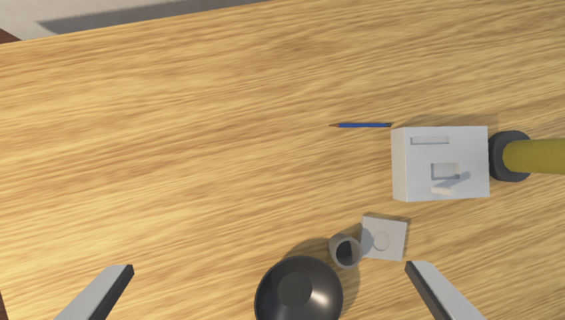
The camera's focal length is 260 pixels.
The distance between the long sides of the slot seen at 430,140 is 12 millimetres.
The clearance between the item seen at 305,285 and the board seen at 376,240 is 51 millimetres.
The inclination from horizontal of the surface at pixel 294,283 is 0 degrees.
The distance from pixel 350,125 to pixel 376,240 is 188 millimetres.
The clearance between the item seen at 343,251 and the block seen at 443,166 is 95 millimetres.
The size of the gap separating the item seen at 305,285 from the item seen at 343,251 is 9 millimetres.
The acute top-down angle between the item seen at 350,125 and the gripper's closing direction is 2 degrees.
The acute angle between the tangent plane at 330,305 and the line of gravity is 45 degrees.
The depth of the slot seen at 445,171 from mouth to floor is 7 millimetres.
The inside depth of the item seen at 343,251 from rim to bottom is 30 millimetres.
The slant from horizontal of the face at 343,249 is 0 degrees.
